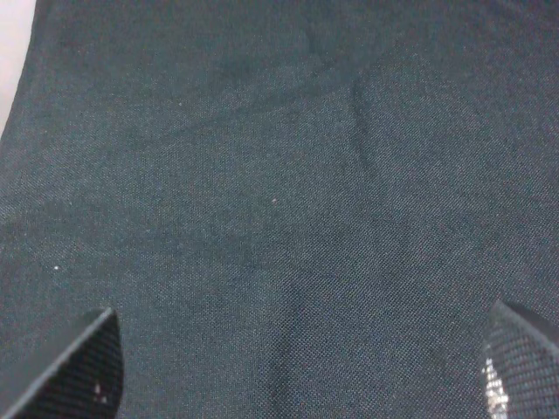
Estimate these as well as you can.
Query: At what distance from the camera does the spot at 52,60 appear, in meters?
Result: 0.501m
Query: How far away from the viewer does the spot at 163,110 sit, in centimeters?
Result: 46.4cm
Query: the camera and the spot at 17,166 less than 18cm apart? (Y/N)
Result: N
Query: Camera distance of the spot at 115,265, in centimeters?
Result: 38.5cm
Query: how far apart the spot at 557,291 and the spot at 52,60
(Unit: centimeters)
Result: 46.5cm
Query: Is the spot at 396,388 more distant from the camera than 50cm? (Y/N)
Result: N
